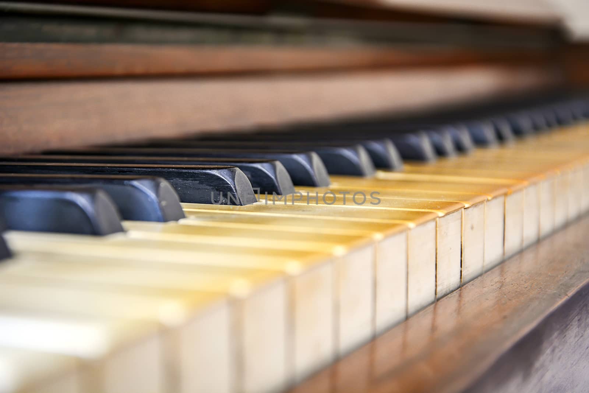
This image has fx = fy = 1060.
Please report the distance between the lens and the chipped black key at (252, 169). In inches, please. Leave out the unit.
11.9
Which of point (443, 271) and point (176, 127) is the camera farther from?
point (176, 127)
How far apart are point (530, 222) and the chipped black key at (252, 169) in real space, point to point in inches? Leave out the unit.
3.6
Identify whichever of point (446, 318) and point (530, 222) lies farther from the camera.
point (530, 222)
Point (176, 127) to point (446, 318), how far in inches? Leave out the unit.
6.7
